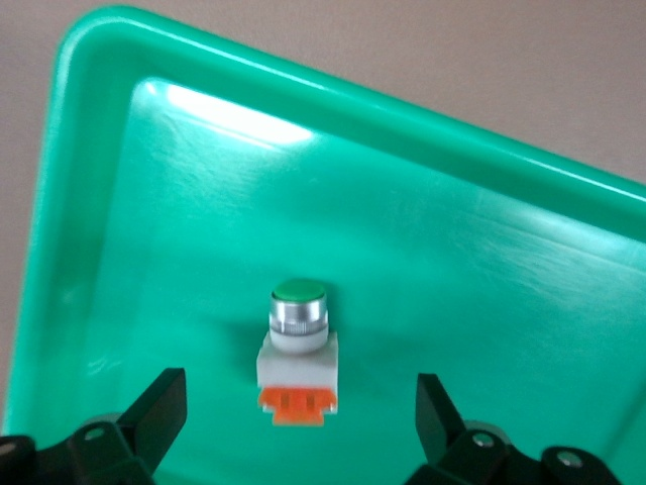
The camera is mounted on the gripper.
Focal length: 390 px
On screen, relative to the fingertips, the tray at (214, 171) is higher.
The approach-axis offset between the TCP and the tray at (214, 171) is 3.0 cm.
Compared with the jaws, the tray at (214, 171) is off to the left.
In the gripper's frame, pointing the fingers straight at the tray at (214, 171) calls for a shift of 4.3 cm to the left and 9.6 cm up.
